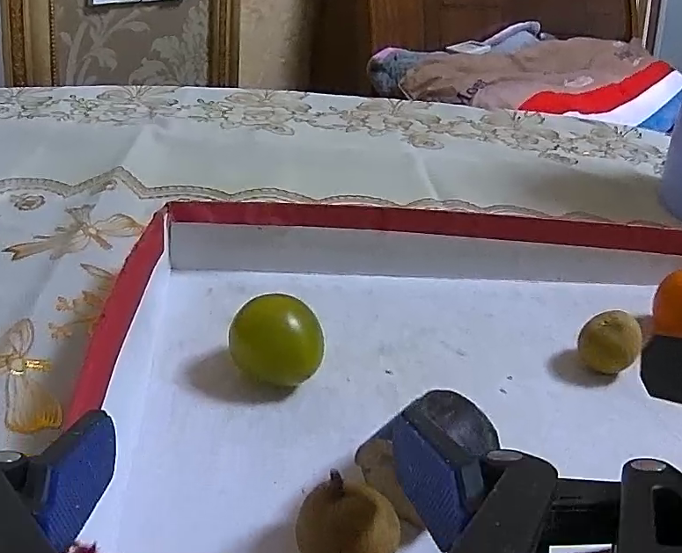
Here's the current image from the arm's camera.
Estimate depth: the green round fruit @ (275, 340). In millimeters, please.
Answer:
233
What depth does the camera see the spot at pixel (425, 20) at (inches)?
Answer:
51.8
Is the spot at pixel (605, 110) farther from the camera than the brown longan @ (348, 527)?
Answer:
Yes.
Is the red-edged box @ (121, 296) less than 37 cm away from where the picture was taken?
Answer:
Yes.
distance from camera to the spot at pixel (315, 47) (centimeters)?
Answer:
127.1
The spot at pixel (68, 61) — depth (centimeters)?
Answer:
85.3
